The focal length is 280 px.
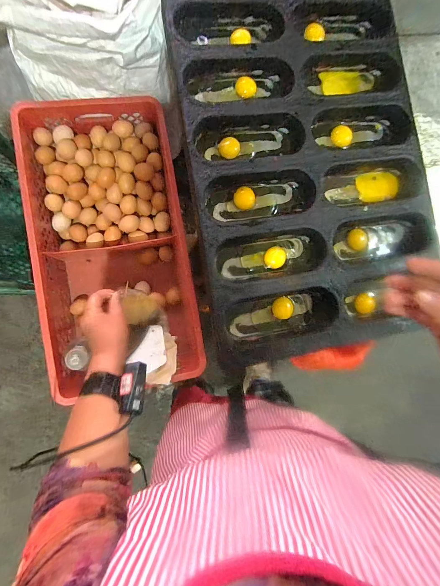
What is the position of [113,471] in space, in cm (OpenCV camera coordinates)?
(-13.1, 21.5, 35.2)

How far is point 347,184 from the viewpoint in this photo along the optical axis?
501mm

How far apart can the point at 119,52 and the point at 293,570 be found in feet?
2.395

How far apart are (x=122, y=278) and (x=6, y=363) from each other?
674 millimetres

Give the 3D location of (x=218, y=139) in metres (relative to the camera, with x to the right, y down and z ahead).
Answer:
(-0.004, -0.253, 0.450)

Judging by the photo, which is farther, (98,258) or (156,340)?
(98,258)

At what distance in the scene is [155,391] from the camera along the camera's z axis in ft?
3.835

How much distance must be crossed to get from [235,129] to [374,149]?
0.237 metres

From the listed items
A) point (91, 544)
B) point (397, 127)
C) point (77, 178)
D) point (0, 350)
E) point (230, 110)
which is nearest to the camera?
point (91, 544)

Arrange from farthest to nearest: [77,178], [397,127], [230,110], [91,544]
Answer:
1. [77,178]
2. [397,127]
3. [230,110]
4. [91,544]

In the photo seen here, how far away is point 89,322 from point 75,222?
360 millimetres

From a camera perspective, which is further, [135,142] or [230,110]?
[135,142]

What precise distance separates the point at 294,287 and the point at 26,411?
1.182 metres

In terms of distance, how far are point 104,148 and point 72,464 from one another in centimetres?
66.1

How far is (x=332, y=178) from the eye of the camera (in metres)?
0.488

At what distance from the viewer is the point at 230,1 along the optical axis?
433mm

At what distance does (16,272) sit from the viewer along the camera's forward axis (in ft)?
2.510

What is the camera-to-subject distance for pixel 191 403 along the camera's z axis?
2.326ft

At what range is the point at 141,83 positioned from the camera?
1.932 ft

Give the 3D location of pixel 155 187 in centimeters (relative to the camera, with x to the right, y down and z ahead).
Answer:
(-16.6, -27.1, 69.4)

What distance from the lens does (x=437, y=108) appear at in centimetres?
56.1

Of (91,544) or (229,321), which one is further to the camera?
(229,321)

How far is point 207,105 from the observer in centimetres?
42.2
